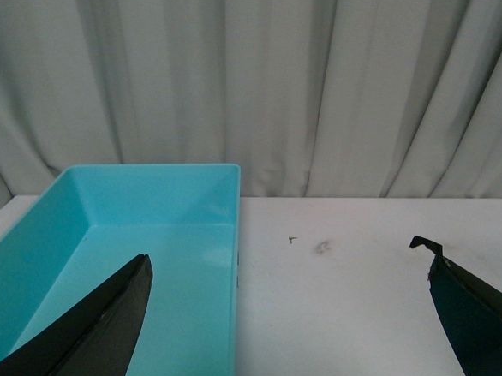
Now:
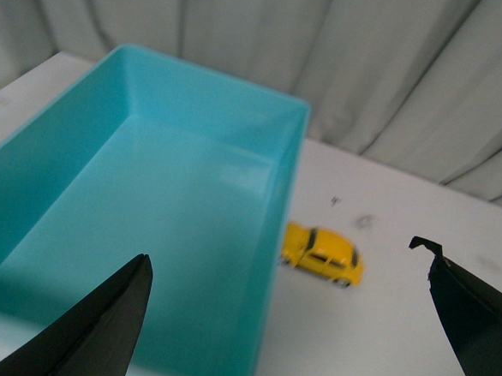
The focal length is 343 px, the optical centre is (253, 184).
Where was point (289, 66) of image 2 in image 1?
[214, 142]
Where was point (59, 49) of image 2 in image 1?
[15, 192]
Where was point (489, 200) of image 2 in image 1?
[426, 196]
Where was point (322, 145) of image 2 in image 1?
[269, 198]
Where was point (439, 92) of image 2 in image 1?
[337, 122]
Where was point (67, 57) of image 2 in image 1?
[24, 197]
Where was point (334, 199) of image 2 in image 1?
[291, 238]
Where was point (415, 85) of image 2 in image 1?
[318, 123]
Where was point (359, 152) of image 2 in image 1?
[302, 194]
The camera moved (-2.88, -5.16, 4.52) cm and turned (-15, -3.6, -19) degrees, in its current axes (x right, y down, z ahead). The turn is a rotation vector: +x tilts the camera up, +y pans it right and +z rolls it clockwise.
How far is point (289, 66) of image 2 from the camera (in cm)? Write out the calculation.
Same point in image 1: (214, 142)
Lens distortion: small
Without the rotation = (214, 142) rotated by (15, 3.6, 19) degrees = (266, 40)
Shift in y = 40 - 66 = -26 px
Pixels from centre = 40 - 184 = -144 px
Depth = (focal length * move down - pixels from centre * move ahead) / shift = (343 * (-5.16) - (-144) * 4.52) / (-26) = (-1769.88 - (-650.88)) / (-26) = -1119 / (-26) = 43.0 cm
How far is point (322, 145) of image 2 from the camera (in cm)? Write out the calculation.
Same point in image 1: (269, 198)
Lens distortion: small
Without the rotation = (269, 198) rotated by (15, 3.6, 19) degrees = (301, 117)
Shift in y = 117 - 145 = -28 px
Pixels from centre = 117 - 184 = -67 px
Depth = (focal length * move down - pixels from centre * move ahead) / shift = (343 * (-5.16) - (-67) * 4.52) / (-28) = (-1769.88 - (-302.84)) / (-28) = -1467.04 / (-28) = 52.4 cm
